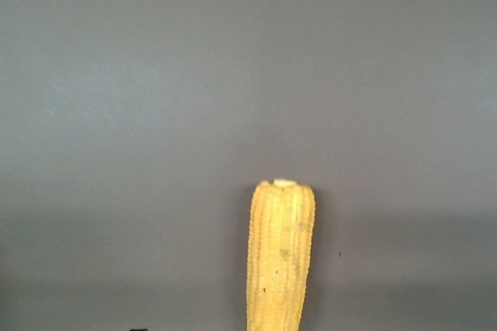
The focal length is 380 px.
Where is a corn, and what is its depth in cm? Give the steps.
Pixel: (283, 203)
Edges: (247, 270), (306, 276)
Span in the image = sqrt((306 - 247)**2 + (276 - 270)**2) = 59 px
True span ~ 4.7 cm
Depth = focal length * true span / span in the image = 380 * 4.7 / 59 = 30.3 cm
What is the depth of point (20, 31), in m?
0.313
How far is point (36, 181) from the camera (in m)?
0.329
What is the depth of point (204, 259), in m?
0.335
